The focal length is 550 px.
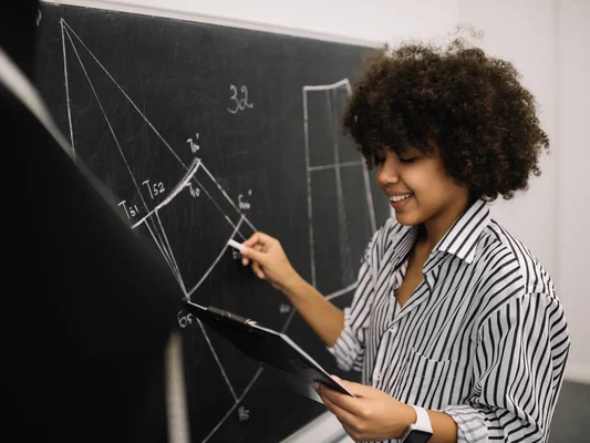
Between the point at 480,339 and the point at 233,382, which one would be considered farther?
the point at 233,382

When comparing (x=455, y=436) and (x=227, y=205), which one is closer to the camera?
(x=455, y=436)

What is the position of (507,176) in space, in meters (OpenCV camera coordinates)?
(0.43, -0.09, 1.10)

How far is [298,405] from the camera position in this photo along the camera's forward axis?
149 centimetres

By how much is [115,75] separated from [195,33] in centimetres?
23

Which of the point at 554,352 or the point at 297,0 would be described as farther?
the point at 297,0

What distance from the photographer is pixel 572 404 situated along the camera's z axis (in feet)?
8.00

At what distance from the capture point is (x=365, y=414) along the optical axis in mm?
890

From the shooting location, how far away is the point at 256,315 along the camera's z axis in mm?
1343

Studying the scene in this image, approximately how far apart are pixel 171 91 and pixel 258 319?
58 cm

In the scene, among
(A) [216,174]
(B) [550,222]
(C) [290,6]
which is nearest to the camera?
(A) [216,174]

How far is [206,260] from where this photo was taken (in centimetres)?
119

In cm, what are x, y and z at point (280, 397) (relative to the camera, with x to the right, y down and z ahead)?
(-4, 46, 142)

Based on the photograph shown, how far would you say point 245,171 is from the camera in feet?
4.23

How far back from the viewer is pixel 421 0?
2150 millimetres

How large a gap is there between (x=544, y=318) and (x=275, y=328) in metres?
0.67

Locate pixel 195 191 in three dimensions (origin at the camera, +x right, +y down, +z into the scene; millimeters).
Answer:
(-211, -64, 1162)

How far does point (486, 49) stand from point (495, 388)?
2.17 metres

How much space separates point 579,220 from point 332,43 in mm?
1603

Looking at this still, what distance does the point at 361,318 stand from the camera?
4.27ft

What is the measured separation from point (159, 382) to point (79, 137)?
47 centimetres

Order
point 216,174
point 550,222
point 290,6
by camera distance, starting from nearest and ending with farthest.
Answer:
point 216,174 → point 290,6 → point 550,222

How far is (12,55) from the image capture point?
0.79m
